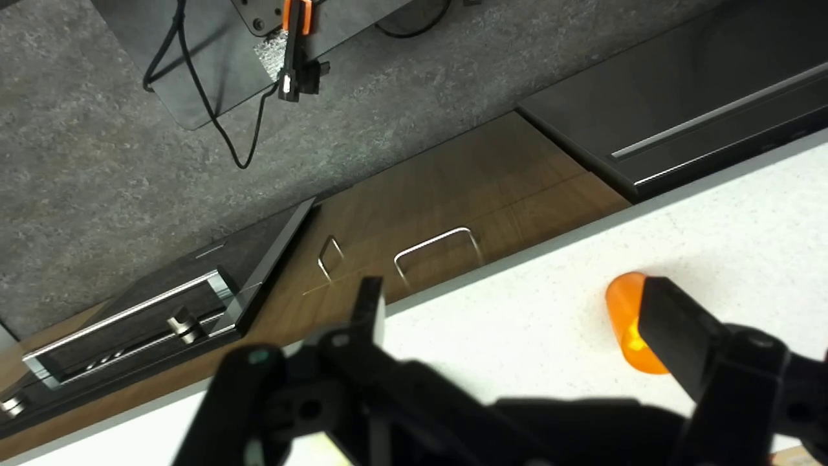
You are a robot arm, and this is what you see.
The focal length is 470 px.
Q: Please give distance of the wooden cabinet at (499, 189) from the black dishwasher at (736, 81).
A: 33.9 cm
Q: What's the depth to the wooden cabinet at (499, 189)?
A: 72.9 cm
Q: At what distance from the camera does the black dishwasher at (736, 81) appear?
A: 62.7 cm
